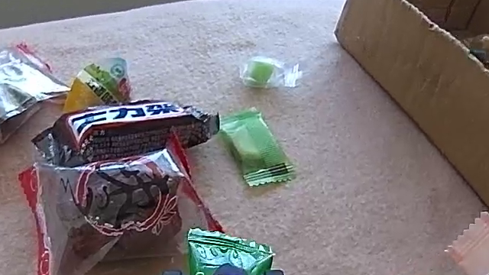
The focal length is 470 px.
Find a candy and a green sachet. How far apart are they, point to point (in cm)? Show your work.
Candy: at (110, 130), depth ≈ 18.0 cm
Green sachet: at (225, 264), depth ≈ 12.8 cm
Offset across the image ≈ 6.0 cm
Depth offset = 18.0 − 12.8 = 5.2 cm
Distance = √(offset across the image² + depth offset²) = √(6.0² + 5.2²) = 7.9 cm
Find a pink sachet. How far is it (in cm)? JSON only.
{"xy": [484, 250], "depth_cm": 14.1}
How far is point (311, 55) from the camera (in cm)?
28.8
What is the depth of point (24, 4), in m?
0.632
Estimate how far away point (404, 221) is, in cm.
21.1
